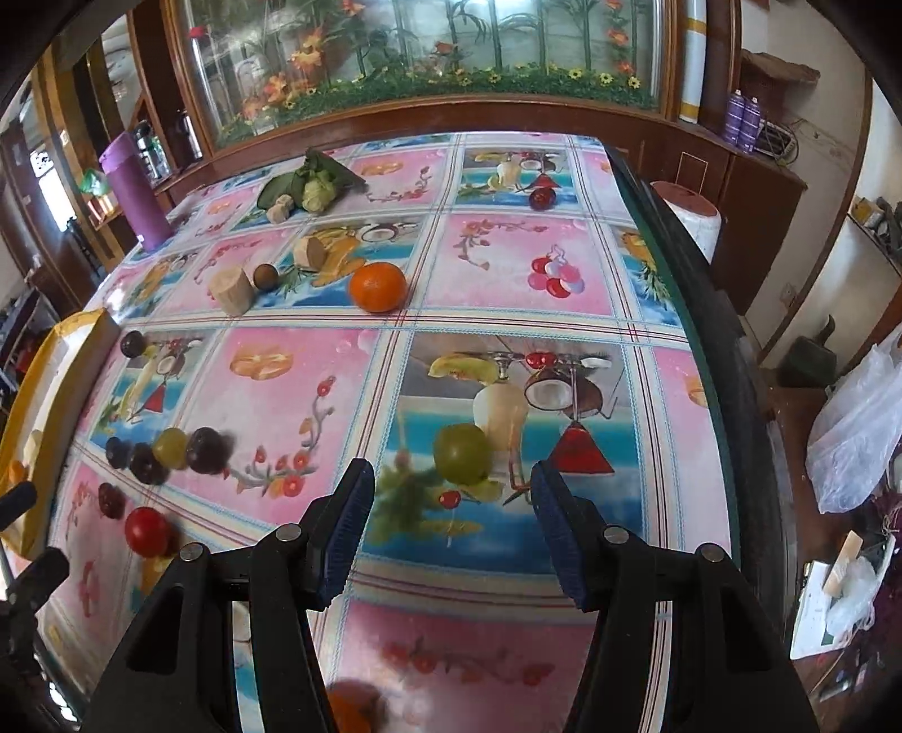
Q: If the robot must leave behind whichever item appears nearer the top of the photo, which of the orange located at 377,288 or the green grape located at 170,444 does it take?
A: the green grape
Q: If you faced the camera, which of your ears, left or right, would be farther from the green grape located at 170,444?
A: left
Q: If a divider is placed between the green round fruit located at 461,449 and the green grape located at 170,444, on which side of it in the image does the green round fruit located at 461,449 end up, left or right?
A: right
